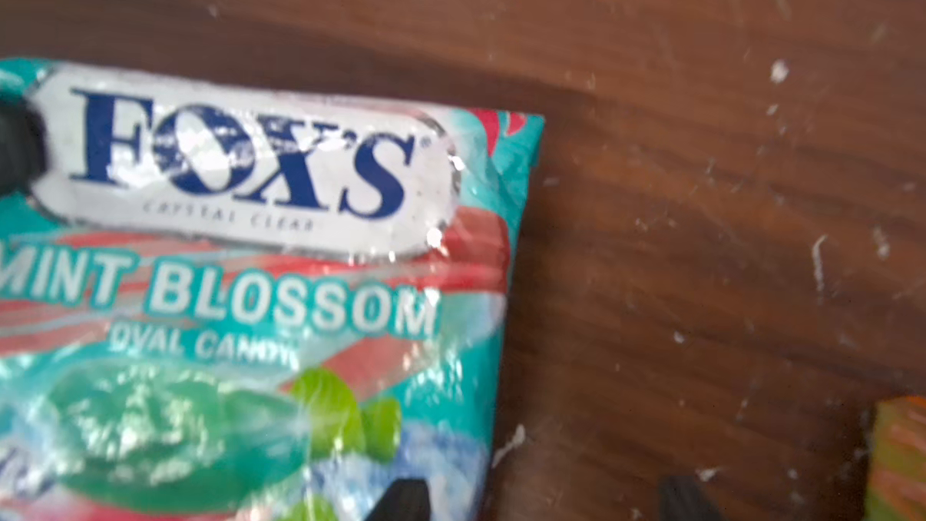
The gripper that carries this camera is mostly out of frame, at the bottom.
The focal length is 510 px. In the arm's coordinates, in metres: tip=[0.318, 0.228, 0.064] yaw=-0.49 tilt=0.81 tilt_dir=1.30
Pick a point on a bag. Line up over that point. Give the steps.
Bag: at (203, 334)
Spot straight below the gripper: (561, 476)
Gap right in the picture ~ -0.070 m
Gap up in the picture ~ 0.029 m
Picture right, in the arm's axes = (cos(yaw), sin(yaw)) = (cos(-0.49), sin(-0.49)) = (0.882, -0.471)
Picture up, in the arm's axes = (-sin(yaw), cos(yaw)) = (0.471, 0.882)
Move = gap right * picture right + gap up * picture up = -0.070 * (0.882, -0.471) + 0.029 * (0.471, 0.882) = (-0.048, 0.059) m
Goal = tip + move = (0.318, 0.228) + (-0.048, 0.059) = (0.270, 0.287) m
Distance to move = sqrt((-0.048)**2 + 0.059**2) = 0.076 m
Lined up already (within 0.02 m)? 0.076 >= 0.02, so no
